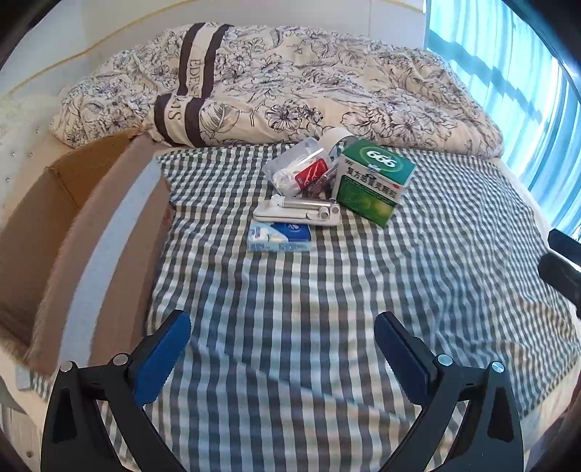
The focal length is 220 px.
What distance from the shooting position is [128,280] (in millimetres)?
173

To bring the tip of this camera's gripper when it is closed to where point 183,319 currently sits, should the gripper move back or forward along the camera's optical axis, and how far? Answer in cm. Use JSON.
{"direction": "back", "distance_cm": 3.2}

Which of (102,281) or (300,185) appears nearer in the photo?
(102,281)

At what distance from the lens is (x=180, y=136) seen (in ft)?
1.380

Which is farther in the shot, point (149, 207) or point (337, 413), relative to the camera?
point (149, 207)

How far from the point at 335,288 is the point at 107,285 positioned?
219 millimetres

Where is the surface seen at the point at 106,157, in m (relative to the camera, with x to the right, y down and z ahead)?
(-0.241, -0.126, 0.217)

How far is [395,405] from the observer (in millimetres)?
146

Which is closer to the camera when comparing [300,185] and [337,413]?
[337,413]

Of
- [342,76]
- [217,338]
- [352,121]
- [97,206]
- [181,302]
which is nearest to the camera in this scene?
[97,206]

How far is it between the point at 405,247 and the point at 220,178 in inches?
12.38

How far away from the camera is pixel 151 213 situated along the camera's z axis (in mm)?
226

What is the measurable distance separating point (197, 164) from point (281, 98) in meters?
0.238

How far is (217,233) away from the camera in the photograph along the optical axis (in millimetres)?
286

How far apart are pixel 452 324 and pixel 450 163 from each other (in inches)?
15.64

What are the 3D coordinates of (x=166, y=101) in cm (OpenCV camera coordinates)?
(-26.7, -33.7, 38.0)

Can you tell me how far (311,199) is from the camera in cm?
28.7

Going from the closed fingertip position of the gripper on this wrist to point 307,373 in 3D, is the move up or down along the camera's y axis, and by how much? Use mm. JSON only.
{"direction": "down", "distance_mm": 78}

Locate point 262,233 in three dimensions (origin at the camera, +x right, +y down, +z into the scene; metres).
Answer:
(-0.023, -0.018, 0.255)

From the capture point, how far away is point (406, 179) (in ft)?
0.763

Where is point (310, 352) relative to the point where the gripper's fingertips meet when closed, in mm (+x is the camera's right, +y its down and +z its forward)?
(26, 62, 63)

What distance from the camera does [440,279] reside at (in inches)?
9.01

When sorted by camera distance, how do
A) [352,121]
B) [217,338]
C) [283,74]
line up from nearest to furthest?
[217,338] → [352,121] → [283,74]

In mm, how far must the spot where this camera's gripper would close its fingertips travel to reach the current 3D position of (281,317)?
90

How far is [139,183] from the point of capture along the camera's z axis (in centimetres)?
19.8

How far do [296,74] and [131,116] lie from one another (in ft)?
1.516

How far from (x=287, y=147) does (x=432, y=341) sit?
40.5 centimetres
